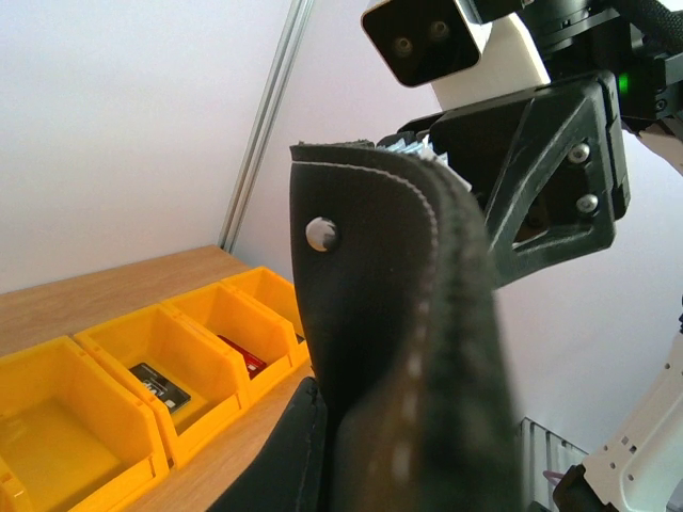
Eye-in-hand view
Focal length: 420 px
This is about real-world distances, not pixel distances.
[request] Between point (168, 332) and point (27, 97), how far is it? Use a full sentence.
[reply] Point (27, 97) and point (168, 332) sit about 32.8 centimetres from each other.
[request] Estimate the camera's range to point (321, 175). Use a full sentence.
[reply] Point (321, 175) has a depth from the camera of 7.7 centimetres.
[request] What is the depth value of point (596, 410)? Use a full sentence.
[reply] From the viewpoint of this photo, point (596, 410) is 72.8 centimetres away.
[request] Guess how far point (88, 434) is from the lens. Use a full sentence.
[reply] Along the camera's viewing axis, point (88, 434) is 43.7 centimetres out.
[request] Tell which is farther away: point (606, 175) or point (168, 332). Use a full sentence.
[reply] Ranking point (606, 175) and point (168, 332) by depth, the farther comes out as point (168, 332).
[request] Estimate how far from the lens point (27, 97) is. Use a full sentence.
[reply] Measured from the camera, point (27, 97) is 49.1 centimetres away.
